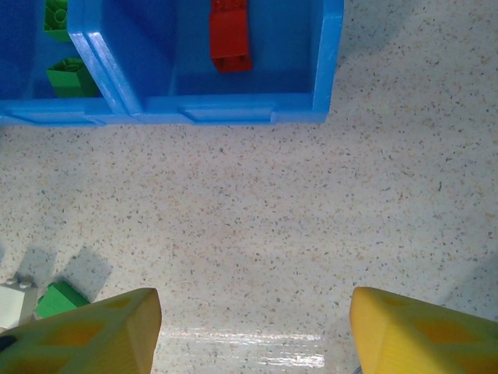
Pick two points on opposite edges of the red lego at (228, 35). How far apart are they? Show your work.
Real span ≈ 3.1 cm
Edge pixels: (210, 37), (247, 34)
Apparent span = sqrt((247 - 210)^2 + (37 - 34)^2) = 37 px
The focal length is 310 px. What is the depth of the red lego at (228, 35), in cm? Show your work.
Depth = focal length * real span / apparent span = 310 * 3.1 / 37 = 26.0 cm
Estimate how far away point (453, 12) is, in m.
0.26
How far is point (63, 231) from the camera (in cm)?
30.3
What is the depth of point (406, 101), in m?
0.26
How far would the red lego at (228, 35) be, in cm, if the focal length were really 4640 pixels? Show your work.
Depth = focal length * real span / apparent span = 4640 * 3.1 / 37 = 388.8 cm
